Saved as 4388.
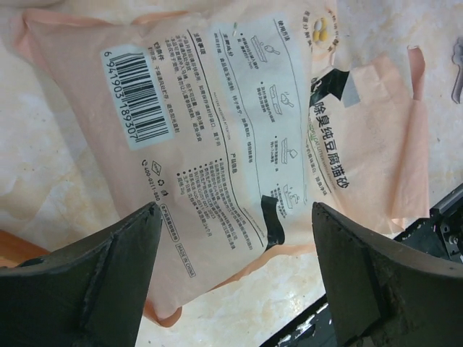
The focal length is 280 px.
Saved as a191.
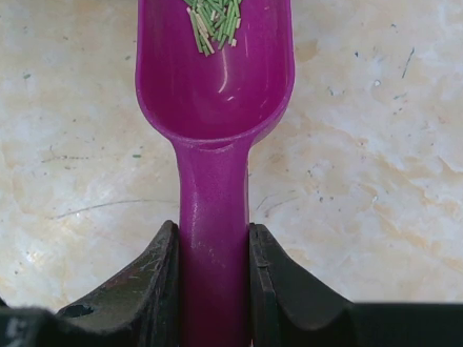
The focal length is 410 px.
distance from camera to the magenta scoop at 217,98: 170 millimetres
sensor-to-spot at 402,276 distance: 297 millimetres
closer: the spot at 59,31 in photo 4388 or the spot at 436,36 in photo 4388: the spot at 59,31 in photo 4388
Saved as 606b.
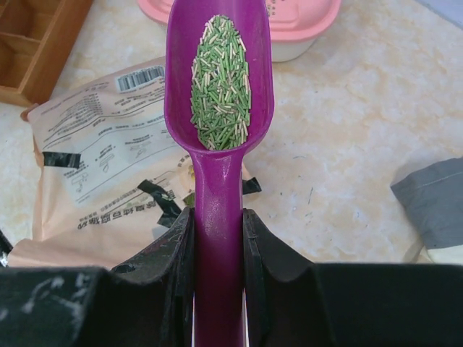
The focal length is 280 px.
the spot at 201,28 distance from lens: 169 millimetres
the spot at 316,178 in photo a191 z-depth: 296 millimetres
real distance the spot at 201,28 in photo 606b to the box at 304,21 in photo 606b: 232 millimetres
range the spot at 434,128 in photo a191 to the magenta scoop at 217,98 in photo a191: 202 millimetres
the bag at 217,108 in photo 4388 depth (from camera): 208 millimetres
